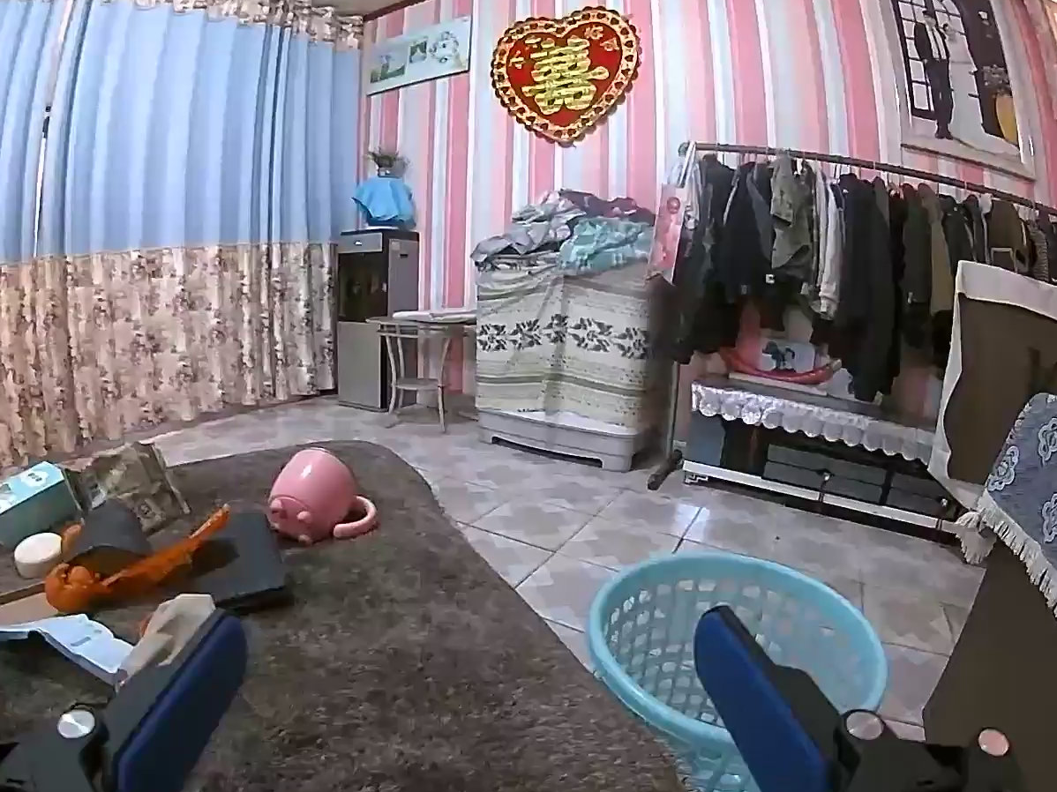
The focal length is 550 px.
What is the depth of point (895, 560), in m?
1.410
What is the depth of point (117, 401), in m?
2.285
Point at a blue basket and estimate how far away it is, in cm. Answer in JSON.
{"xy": [644, 614], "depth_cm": 47.7}
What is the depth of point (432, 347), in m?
2.956
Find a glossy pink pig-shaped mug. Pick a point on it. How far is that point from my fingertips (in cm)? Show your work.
Where the fingertips would meet: at (472, 601), depth ~ 12.9 cm
Glossy pink pig-shaped mug: at (316, 503), depth ~ 49.2 cm
Forward = object depth - fingertip depth = 49.2 - 12.9 = 36.3 cm
Right of the fingertips ~ -14.2 cm
Down from the fingertips ~ 1.1 cm
Distance = sqrt(forward**2 + right**2 + down**2) = sqrt(36.3**2 + (-14.2)**2 + 1.1**2) = 39.0 cm
